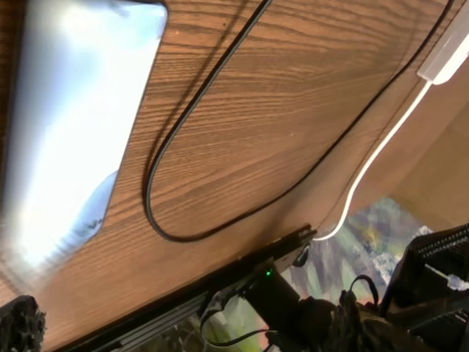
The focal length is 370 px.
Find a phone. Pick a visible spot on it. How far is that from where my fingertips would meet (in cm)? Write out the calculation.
Where the fingertips would meet: at (188, 316), depth ≈ 9.5 cm
Phone: at (91, 32), depth ≈ 15.7 cm
Forward = object depth − fingertip depth = 15.7 − 9.5 = 6.2 cm
Right of the fingertips ≈ -4.2 cm
Down from the fingertips ≈ -9.9 cm
Straight-line distance = √(forward² + right² + down²) = √(6.2² + (-4.2)² + (-9.9)²) = 12.4 cm
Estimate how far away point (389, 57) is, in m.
0.384
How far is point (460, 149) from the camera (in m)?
0.785
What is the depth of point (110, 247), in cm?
30.9
